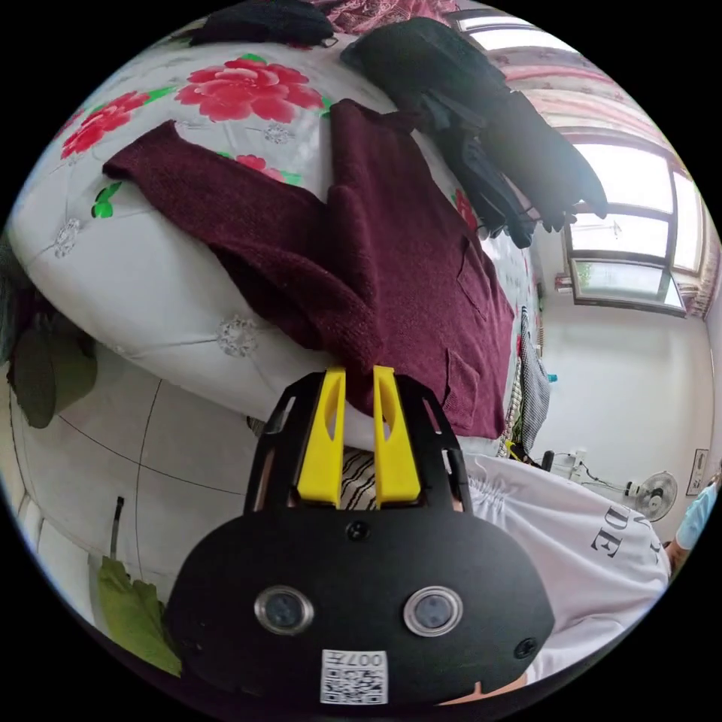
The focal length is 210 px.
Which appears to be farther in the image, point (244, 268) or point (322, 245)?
point (322, 245)

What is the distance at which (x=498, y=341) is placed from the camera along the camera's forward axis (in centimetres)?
54.8

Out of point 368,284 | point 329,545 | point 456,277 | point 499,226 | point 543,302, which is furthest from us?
point 543,302

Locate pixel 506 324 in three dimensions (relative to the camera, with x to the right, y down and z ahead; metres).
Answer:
(0.497, -0.149, 0.627)

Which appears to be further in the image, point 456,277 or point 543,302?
point 543,302

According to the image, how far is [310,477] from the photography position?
0.065 metres

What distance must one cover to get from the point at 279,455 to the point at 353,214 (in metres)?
0.188

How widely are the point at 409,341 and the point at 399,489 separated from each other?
22.1 centimetres

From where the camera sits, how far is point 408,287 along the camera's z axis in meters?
0.257

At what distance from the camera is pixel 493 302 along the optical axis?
0.515 m

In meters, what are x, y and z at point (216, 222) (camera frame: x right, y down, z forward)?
(-0.108, -0.107, 0.112)

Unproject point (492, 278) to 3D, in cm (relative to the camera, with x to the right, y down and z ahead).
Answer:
(34.6, -23.8, 47.7)

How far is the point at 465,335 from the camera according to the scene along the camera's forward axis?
1.266 feet

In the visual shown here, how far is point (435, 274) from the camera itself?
301 mm

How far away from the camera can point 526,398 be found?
2.897ft

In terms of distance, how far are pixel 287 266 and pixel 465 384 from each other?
38.4cm

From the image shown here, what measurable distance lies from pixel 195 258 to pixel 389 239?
8.17 inches

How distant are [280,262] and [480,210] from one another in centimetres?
61.9

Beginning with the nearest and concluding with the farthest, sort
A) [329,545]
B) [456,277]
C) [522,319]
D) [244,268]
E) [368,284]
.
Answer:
[329,545] → [244,268] → [368,284] → [456,277] → [522,319]

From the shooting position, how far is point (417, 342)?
0.277 meters

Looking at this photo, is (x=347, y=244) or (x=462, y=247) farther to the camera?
(x=462, y=247)

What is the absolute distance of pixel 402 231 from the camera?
244 mm

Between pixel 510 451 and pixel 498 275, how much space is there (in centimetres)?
86.6
